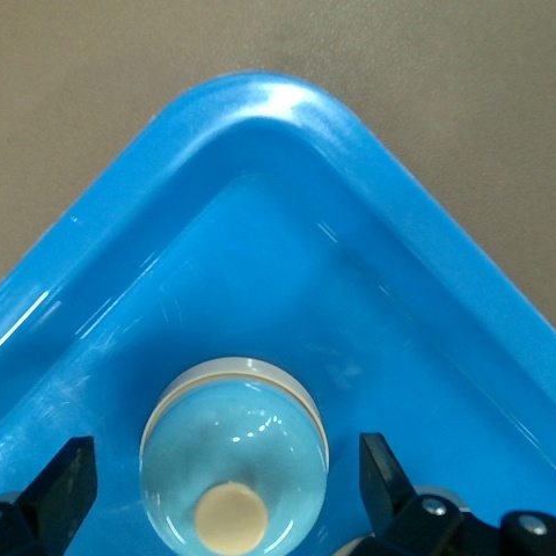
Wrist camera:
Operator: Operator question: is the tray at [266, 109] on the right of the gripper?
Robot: Yes.
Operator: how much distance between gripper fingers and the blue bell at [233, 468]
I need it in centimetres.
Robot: Approximately 4.6 centimetres.
